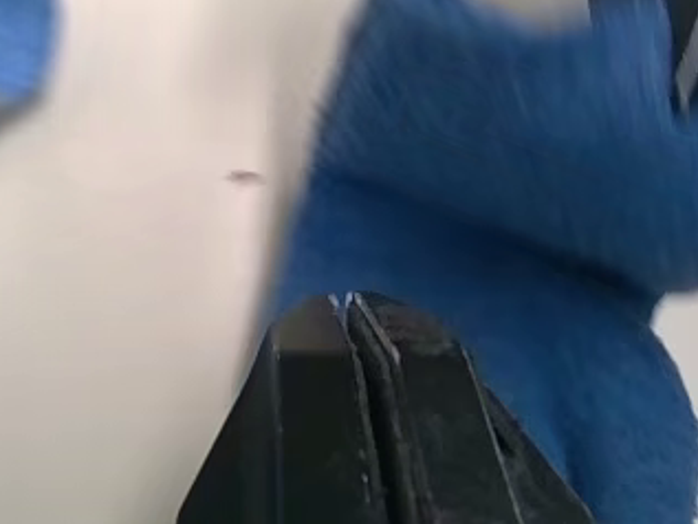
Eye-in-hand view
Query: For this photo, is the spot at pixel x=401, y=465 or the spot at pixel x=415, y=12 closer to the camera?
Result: the spot at pixel x=401, y=465
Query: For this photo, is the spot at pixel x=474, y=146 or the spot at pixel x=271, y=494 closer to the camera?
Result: the spot at pixel x=271, y=494
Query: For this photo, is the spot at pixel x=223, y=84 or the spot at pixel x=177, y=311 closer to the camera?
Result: the spot at pixel x=177, y=311
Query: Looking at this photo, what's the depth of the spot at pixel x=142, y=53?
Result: 0.214 m
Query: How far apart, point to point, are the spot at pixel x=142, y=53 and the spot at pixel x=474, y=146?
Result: 0.113 m
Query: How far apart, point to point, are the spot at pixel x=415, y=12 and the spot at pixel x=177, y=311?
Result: 0.077 m
